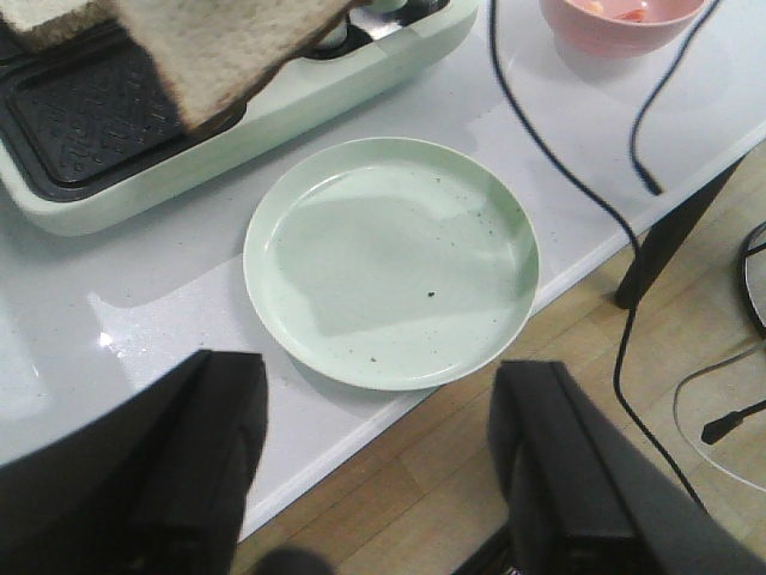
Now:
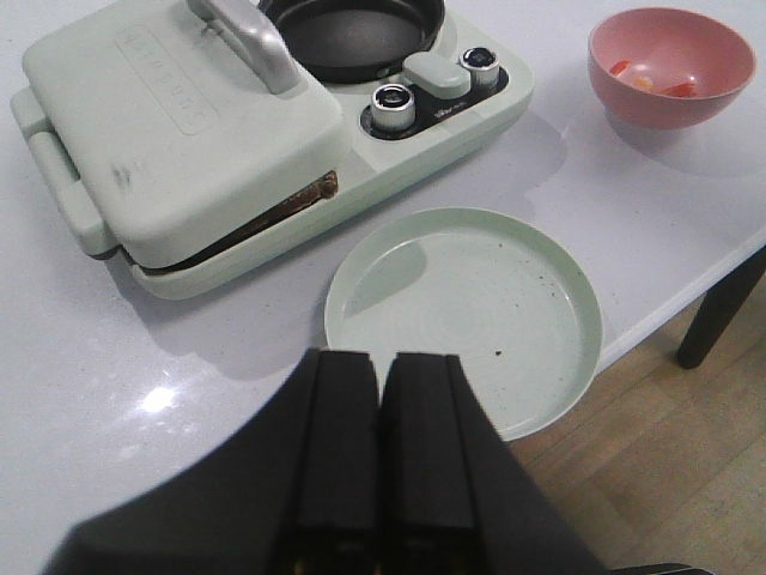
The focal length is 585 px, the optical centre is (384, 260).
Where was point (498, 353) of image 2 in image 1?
[431, 295]
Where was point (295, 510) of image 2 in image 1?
on the gripper
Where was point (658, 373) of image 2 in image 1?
[596, 313]
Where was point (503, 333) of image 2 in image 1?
[437, 273]
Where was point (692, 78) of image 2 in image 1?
[644, 4]
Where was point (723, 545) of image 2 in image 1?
hidden
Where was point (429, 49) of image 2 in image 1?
out of view
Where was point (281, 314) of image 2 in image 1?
[196, 253]
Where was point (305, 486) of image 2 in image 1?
on the gripper
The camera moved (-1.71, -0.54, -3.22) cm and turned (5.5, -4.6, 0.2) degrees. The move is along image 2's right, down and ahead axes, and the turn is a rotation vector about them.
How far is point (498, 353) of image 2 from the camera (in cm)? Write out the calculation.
Same point in image 1: (431, 295)
Lens distortion: small
Corrected for the turn = (431, 295) rotated by (-5.5, 4.6, -0.2) degrees = (480, 352)
Shift in x = 480 − 498 = -18 px
Pixels from centre = 480 − 384 = 96 px
Depth = (focal length × move right − pixels from centre × move ahead) ÷ shift = (585 × (-1.71) − 96 × (-3.22)) ÷ (-18) = (-1000.35 − (-309.12)) ÷ (-18) = -691.23 ÷ (-18) = 38.4 cm
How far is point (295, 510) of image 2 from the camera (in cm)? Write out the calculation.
Same point in image 1: it moves with the camera, so can't triangulate
Depth by eye ≈ 7.2 cm
